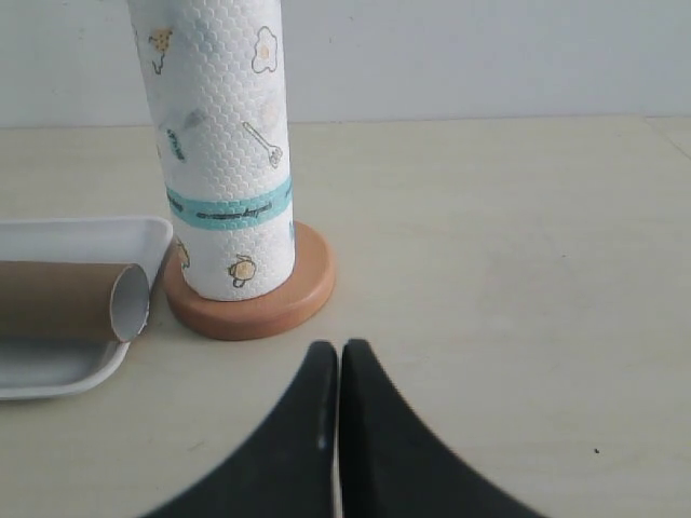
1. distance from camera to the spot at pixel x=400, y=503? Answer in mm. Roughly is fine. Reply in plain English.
61 mm or so.
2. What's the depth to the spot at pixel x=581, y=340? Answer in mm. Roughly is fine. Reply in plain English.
About 358 mm.
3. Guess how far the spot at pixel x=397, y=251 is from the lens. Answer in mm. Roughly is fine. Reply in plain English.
It's 445 mm away.
